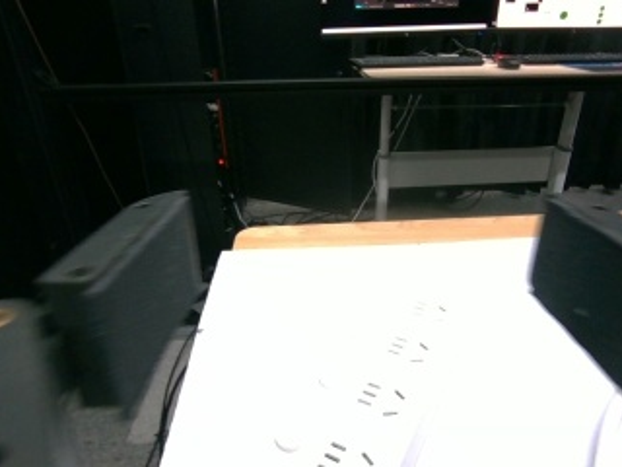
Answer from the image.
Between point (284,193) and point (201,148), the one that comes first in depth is point (201,148).
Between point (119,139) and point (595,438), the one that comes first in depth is point (595,438).
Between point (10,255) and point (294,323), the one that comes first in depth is point (294,323).
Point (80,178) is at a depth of 1.24 m.
